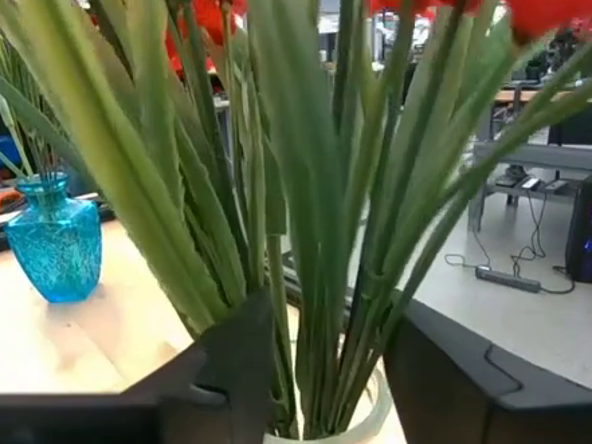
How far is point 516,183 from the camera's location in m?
2.74

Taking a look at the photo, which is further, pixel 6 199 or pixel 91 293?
pixel 6 199

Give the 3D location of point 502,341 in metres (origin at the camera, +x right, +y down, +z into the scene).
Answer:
(0.816, 0.472, 1.716)

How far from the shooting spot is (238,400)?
6.0cm

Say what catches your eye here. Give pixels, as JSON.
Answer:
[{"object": "green stems", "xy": [318, 254]}]

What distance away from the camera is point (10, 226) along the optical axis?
1.346 feet

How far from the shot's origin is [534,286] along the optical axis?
2071 mm

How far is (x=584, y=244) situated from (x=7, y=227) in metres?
2.34

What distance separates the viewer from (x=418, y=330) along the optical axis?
0.08 meters

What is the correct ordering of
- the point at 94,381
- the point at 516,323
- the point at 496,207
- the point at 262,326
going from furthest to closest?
the point at 496,207
the point at 516,323
the point at 94,381
the point at 262,326

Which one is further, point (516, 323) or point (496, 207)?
point (496, 207)

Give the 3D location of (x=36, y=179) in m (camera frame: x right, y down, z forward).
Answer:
(-0.252, -0.042, 0.416)

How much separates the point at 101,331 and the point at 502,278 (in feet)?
6.99

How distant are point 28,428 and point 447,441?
6.0 cm

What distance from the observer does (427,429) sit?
2.98 inches

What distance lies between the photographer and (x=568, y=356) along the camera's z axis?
1.61 metres

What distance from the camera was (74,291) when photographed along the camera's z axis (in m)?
0.44

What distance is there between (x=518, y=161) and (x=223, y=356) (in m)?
2.85
